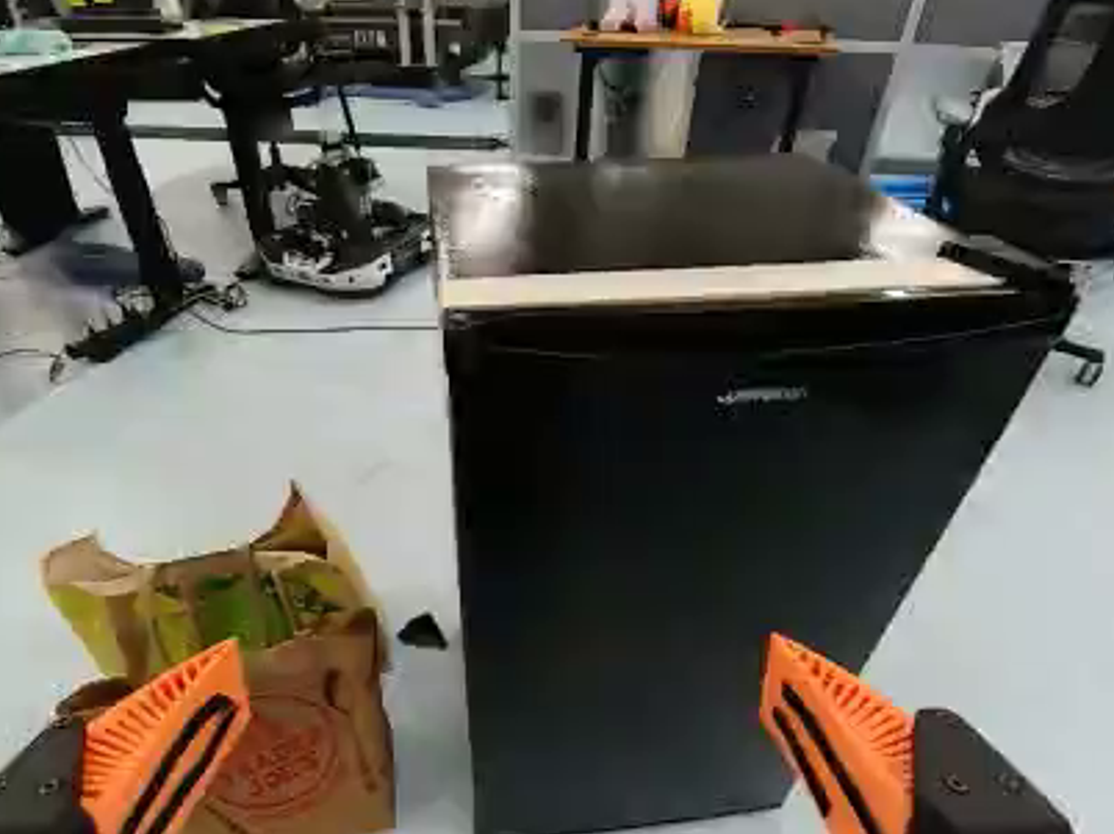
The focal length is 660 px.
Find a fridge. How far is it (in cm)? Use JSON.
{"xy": [752, 566], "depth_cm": 61.4}
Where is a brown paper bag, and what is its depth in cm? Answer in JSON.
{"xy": [289, 721], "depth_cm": 84.6}
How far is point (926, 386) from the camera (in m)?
0.503
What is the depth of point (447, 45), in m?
4.955
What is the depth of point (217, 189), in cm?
331.1
